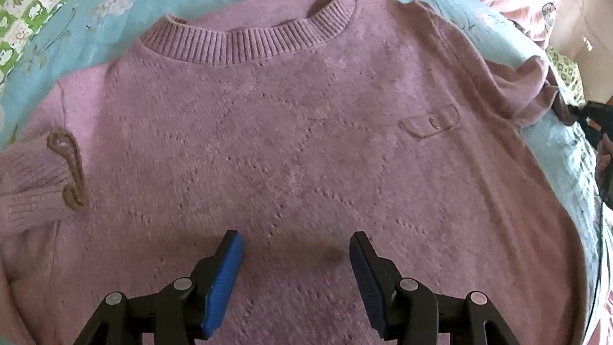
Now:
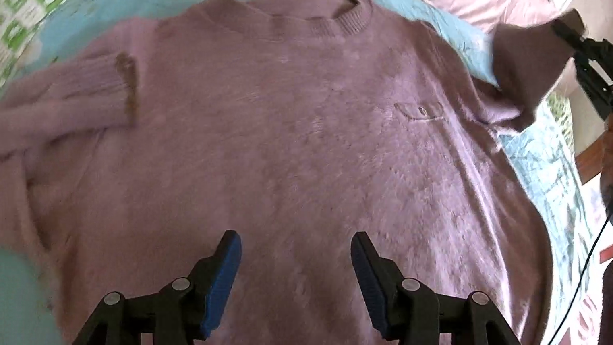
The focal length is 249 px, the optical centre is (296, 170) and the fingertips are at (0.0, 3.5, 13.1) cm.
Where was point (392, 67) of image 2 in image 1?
[390, 69]
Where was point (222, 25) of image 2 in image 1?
[171, 57]
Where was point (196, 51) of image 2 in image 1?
[142, 100]
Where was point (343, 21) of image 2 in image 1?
[321, 20]
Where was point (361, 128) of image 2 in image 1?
[356, 169]
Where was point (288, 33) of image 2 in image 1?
[251, 51]
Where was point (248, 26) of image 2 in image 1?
[201, 52]
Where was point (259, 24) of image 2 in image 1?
[214, 46]
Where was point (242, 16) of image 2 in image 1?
[192, 41]
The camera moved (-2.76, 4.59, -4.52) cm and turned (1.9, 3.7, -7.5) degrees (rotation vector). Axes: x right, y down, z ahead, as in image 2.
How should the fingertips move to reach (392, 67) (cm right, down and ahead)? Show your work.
In image 1: (390, 69)
Lens distortion: too large to triangulate
Depth ≈ 26.2 cm
Right of the camera ≈ 11.3 cm
Down from the camera ≈ -12.2 cm
Offset = (right, down, depth) - fingertips = (11.3, -12.2, 26.2) - (0.0, 3.5, 13.1) = (11.3, -15.7, 13.1) cm
If I closed now, would that point be between the fingertips? no
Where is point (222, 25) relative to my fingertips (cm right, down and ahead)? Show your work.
In image 1: (171, 57)
Lens distortion: too large to triangulate
Depth ≈ 21.3 cm
Right of the camera ≈ -7.4 cm
Down from the camera ≈ -14.7 cm
Offset = (right, down, depth) - fingertips = (-7.4, -14.7, 21.3) - (0.0, 3.5, 13.1) = (-7.4, -18.2, 8.2) cm
If I closed now, would that point be between the fingertips? no
